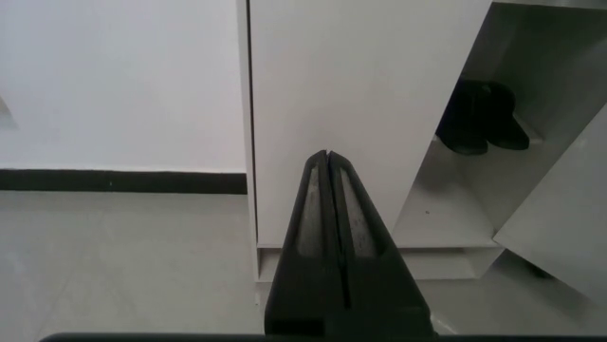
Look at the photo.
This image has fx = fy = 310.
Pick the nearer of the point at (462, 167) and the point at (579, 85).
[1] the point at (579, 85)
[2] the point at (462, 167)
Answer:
1
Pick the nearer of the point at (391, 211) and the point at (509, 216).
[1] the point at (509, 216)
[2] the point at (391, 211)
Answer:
2
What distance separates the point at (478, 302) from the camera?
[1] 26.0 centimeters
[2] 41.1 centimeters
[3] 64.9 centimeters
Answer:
3
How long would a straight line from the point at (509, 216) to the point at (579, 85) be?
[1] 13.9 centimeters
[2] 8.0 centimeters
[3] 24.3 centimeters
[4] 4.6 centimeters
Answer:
3
